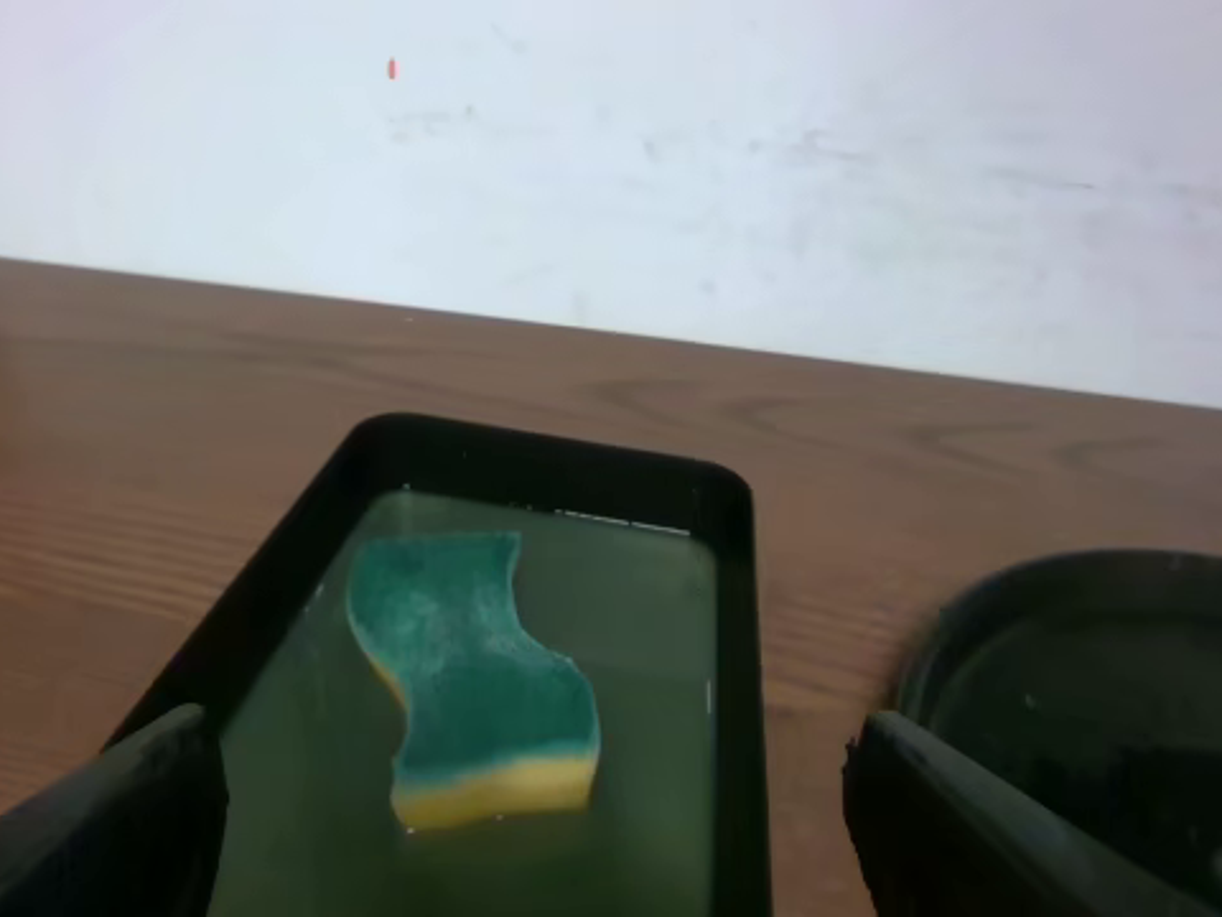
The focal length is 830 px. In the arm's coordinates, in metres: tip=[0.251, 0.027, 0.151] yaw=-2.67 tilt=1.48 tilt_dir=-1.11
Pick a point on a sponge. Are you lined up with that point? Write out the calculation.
Sponge: pixel (495, 696)
Spot straight below the gripper: below the picture
Gap right in the picture ~ -0.002 m
Gap up in the picture ~ 0.126 m
Picture right, in the arm's axes = (cos(yaw), sin(yaw)) = (cos(-2.67), sin(-2.67)) = (-0.891, -0.454)
Picture up, in the arm's axes = (-sin(yaw), cos(yaw)) = (0.454, -0.891)
Move = gap right * picture right + gap up * picture up = -0.002 * (-0.891, -0.454) + 0.126 * (0.454, -0.891) = (0.059, -0.111) m
New position = tip + move = (0.251, 0.027) + (0.059, -0.111) = (0.310, -0.084) m
Length of the move = sqrt(0.059**2 + (-0.111)**2) = 0.126 m
Lined up (within 0.02 m)? 0.126 >= 0.02, so no
